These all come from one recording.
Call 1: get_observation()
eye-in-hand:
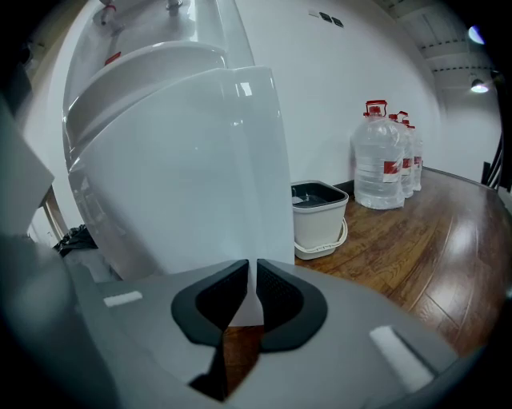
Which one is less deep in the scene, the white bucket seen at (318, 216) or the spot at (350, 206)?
the white bucket seen at (318, 216)
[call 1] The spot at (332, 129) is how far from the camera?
51.2cm
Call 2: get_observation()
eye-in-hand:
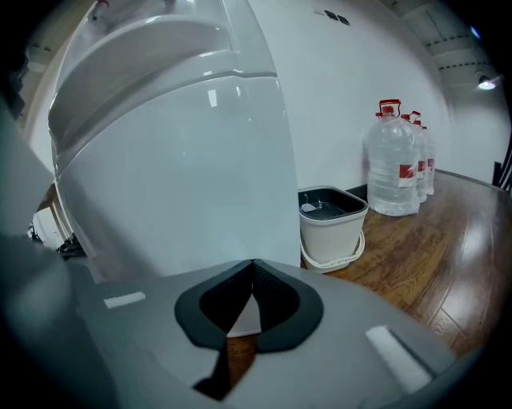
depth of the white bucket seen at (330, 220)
21.9cm
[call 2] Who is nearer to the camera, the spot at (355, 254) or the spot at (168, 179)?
the spot at (168, 179)
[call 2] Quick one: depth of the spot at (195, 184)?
9.6cm
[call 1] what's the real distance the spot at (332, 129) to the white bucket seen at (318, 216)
53.7cm
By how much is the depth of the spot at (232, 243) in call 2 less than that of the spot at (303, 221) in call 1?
17.3cm
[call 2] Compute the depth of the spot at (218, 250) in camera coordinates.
10.8cm
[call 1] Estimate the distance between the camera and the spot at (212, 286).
6.1cm
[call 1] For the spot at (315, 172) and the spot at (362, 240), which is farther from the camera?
the spot at (315, 172)
